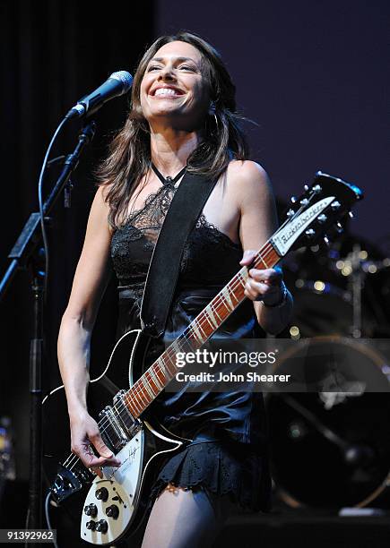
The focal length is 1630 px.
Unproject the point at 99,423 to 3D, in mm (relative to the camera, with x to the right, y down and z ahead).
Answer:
(-264, 417, 4543)

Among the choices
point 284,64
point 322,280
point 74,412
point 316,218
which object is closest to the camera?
point 316,218

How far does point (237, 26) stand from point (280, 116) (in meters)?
0.43

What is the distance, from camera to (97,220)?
4.76 m

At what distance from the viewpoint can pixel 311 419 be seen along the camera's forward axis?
922 centimetres

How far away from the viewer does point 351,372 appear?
8.58 meters

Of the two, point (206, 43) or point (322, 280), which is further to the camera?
point (322, 280)

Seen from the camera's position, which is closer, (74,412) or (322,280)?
(74,412)

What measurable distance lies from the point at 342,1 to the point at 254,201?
253 cm

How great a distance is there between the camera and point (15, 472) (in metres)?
8.17

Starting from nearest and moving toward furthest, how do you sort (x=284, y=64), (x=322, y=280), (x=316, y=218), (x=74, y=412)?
(x=316, y=218) < (x=74, y=412) < (x=284, y=64) < (x=322, y=280)

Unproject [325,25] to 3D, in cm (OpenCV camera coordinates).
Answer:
(53, -101, 663)

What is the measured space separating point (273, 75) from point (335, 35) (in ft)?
1.67

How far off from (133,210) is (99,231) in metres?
0.18

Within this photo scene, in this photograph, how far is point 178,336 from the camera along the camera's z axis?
429cm

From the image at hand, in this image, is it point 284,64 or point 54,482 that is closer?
point 54,482

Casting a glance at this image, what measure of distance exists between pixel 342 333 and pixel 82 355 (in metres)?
4.41

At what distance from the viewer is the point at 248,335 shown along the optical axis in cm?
432

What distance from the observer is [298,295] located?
8.95 meters

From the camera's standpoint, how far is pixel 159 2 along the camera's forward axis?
772 cm

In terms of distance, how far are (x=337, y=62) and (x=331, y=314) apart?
105 inches

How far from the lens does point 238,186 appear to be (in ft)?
14.1

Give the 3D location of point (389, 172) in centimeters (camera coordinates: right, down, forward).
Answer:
(79, -41, 666)
